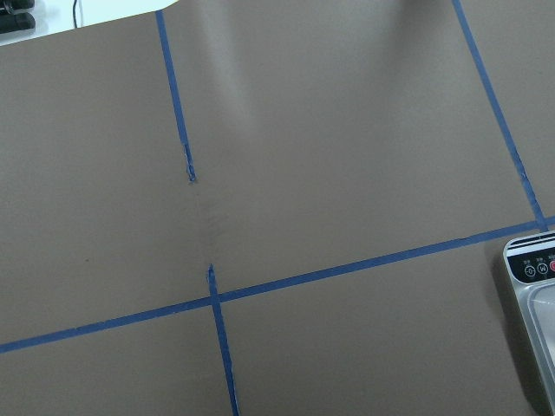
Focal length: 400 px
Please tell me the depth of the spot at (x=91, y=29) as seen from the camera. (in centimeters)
Approximately 56.0 centimeters.
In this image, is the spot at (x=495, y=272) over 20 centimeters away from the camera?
yes
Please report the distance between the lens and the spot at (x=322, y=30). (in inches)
21.4 inches, roughly.
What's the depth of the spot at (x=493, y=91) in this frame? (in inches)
It's roughly 20.3 inches from the lens.
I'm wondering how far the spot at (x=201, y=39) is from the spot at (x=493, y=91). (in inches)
approx 15.4 inches
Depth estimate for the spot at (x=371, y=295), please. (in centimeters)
Approximately 47.0 centimeters.
